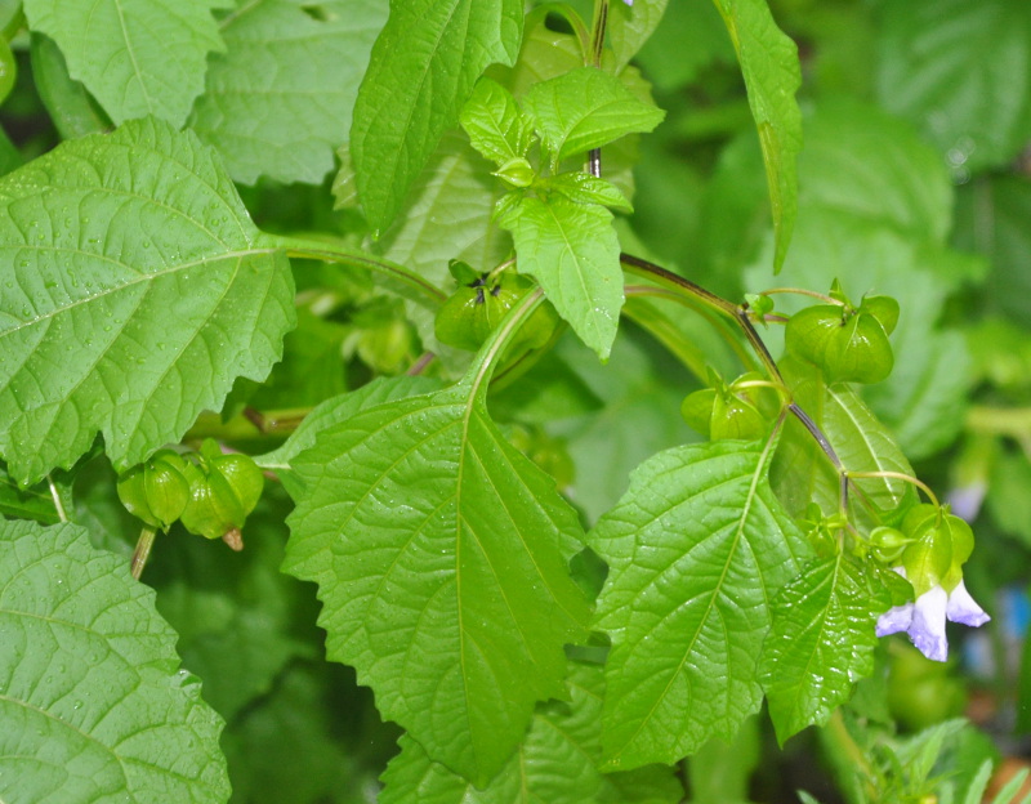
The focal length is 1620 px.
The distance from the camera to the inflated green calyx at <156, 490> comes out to 0.380 m.
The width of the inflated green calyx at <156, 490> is 0.018 m.
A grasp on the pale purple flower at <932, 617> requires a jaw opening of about 0.024 m.
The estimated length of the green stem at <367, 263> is 0.047 m.
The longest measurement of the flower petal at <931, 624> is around 0.016 m.
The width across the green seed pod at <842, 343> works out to 0.023 m.
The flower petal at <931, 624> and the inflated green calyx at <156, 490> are 0.182 m apart.
